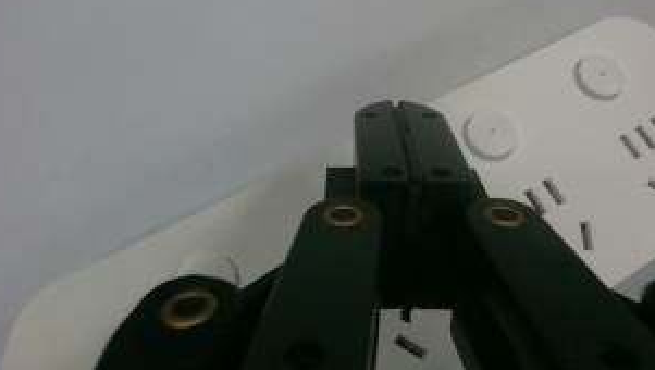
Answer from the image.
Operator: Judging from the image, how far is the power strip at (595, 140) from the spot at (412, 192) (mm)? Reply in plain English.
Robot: A straight line from the power strip at (595, 140) to the spot at (412, 192) would be 80 mm long.
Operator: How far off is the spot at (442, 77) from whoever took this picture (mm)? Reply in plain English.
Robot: Relative to the camera, the spot at (442, 77) sits at a depth of 172 mm.
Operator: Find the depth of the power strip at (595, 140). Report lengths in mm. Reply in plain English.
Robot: The distance between the lens and the power strip at (595, 140) is 130 mm.
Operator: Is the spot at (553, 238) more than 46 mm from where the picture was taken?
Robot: Yes
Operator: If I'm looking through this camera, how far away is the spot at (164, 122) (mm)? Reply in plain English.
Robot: The spot at (164, 122) sits 164 mm from the camera.
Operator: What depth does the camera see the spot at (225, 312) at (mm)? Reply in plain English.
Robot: The depth of the spot at (225, 312) is 62 mm.
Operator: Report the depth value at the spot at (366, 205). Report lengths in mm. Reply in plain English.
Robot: The spot at (366, 205) has a depth from the camera of 78 mm.
